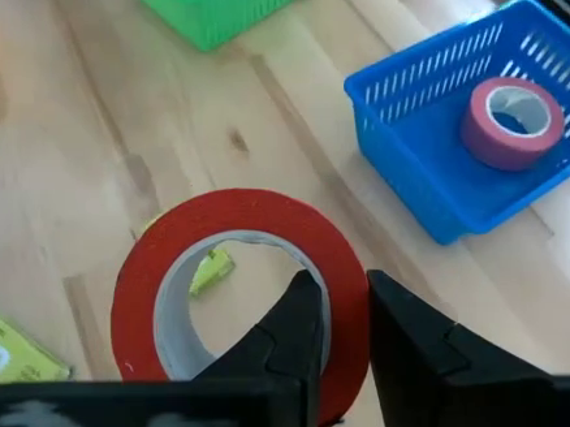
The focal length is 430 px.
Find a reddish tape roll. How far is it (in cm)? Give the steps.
Pixel: (510, 95)
Edges: (467, 109), (558, 139)
Size in the image = √((558 - 467)² + (139 - 109)²) = 96 px
True size ≈ 5.9 cm
Depth = focal length × true size / size in the image = 430 × 5.9 / 96 = 26.4 cm
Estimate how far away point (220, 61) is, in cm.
31.5
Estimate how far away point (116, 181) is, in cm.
26.7
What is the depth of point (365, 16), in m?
0.345
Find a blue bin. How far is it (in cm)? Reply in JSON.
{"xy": [409, 93], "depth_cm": 27.8}
